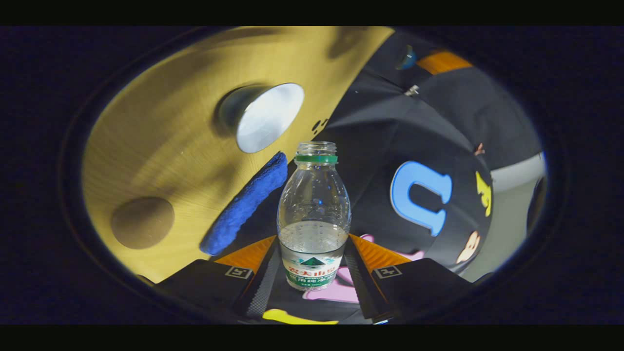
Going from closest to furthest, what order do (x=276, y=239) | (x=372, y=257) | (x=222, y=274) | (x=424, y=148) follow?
(x=222, y=274), (x=372, y=257), (x=276, y=239), (x=424, y=148)

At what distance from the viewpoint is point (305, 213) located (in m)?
0.114

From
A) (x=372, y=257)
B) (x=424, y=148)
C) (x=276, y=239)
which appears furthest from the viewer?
(x=424, y=148)

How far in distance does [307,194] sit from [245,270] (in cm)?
7.2

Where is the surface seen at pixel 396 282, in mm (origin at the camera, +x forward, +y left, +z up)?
(61, -46, -55)

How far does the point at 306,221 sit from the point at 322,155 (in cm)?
5.5

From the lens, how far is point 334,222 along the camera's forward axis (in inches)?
4.54

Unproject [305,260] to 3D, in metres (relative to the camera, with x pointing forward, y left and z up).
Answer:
(0.119, 0.002, -0.063)

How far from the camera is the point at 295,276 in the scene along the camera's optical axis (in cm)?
13.3

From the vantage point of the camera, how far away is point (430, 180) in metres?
0.544

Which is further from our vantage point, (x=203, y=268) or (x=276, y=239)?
(x=276, y=239)

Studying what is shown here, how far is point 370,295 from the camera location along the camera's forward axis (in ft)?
0.207

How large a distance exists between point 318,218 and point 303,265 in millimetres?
51

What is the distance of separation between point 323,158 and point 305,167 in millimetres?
15

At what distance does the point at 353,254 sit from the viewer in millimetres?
115

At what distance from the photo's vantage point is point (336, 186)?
0.119 m

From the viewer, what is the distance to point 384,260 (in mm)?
95

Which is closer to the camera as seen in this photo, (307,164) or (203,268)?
(203,268)

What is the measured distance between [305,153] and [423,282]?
12.4cm

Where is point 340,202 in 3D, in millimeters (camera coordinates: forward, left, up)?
(118, -24, -10)

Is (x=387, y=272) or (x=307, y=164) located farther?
(x=307, y=164)

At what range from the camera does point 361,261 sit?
0.327 feet
